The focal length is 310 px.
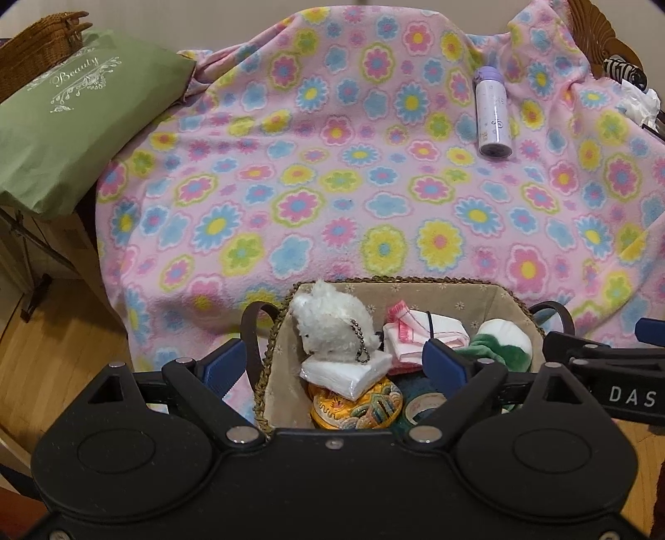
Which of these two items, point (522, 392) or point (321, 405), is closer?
point (522, 392)

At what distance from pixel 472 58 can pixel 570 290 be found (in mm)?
488

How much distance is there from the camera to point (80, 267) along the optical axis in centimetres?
56.3

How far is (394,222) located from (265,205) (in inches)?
6.55

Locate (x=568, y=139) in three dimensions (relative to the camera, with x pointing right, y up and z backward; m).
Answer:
(0.410, 0.231, -0.393)

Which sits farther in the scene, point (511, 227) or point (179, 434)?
point (511, 227)

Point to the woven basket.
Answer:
(266, 374)

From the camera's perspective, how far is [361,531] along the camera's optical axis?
3.6 centimetres

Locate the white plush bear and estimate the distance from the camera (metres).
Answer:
(333, 328), 0.212 metres

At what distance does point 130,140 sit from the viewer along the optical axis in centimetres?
41.8

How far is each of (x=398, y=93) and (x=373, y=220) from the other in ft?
1.041

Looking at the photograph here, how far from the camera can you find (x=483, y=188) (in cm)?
41.3

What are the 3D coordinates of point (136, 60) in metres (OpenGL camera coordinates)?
(-0.378, 0.401, -0.394)

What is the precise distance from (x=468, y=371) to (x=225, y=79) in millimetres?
646

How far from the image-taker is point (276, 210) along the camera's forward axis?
0.384 m

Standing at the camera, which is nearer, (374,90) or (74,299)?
(374,90)

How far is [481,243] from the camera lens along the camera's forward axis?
32.9 centimetres

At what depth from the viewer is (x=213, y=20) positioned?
46.6cm

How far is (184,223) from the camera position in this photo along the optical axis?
1.253 ft
